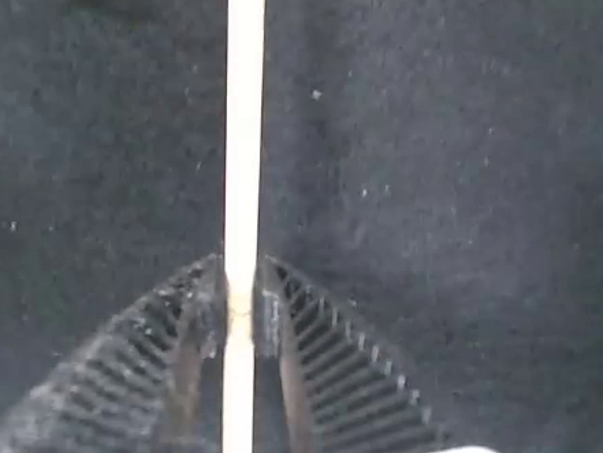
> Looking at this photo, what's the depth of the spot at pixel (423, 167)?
14.4 centimeters
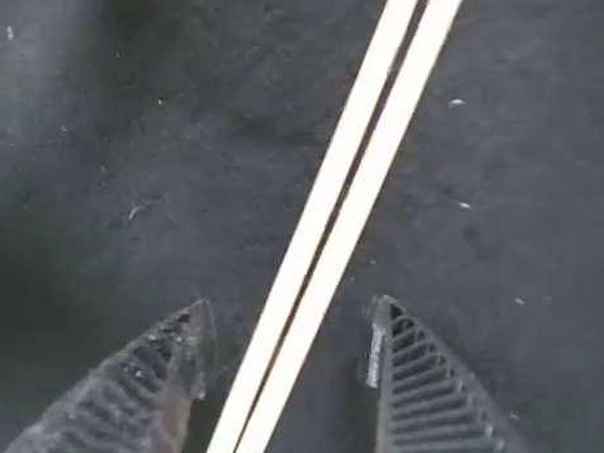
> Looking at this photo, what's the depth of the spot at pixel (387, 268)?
14.4 centimeters
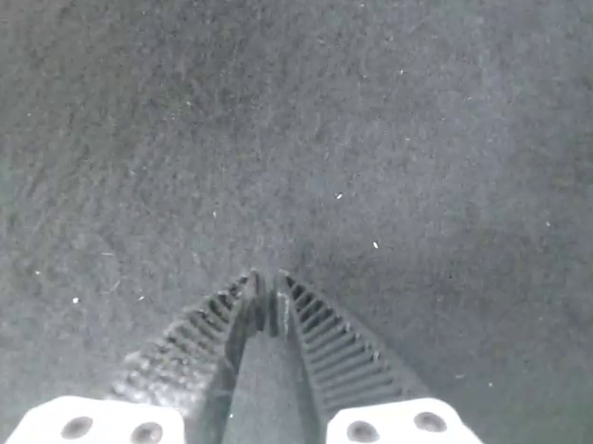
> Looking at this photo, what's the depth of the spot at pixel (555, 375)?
13.3 centimeters
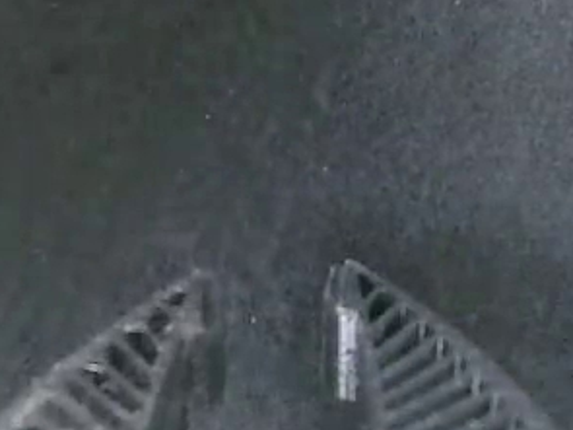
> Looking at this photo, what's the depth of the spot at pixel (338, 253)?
15.7 centimeters
